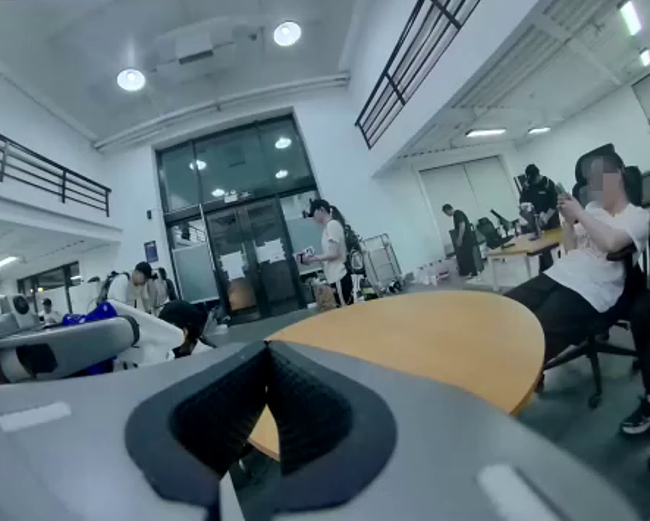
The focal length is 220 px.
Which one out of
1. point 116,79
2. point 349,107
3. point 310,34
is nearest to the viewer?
point 116,79

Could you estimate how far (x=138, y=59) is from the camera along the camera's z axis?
168.5 cm

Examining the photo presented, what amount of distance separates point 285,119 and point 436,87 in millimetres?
2830

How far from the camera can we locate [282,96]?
339.7 centimetres

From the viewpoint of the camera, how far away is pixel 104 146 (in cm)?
247.7

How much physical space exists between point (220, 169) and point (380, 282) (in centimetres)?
339.9

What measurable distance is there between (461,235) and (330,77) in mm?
3657

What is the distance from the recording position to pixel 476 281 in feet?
9.97

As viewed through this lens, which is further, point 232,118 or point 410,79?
point 232,118

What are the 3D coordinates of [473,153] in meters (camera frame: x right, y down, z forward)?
(3.108, -2.054, 3.966)

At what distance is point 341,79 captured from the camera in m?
3.44

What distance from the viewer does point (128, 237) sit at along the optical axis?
285.5 cm

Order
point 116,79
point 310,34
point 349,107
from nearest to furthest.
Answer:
point 116,79
point 310,34
point 349,107

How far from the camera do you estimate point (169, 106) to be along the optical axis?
2.69 m

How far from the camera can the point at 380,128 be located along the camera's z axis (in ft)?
10.76

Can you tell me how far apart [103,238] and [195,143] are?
2467 millimetres

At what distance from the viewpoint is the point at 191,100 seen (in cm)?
280.8

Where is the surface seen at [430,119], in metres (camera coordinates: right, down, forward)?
(1.301, -1.580, 2.253)

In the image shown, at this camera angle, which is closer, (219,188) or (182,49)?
(182,49)

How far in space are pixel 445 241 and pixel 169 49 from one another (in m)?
5.45

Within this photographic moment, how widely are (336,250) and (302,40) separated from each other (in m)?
3.70

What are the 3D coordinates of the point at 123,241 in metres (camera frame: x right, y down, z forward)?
(-3.434, -0.258, 2.835)

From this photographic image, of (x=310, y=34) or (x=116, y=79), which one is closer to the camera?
(x=116, y=79)
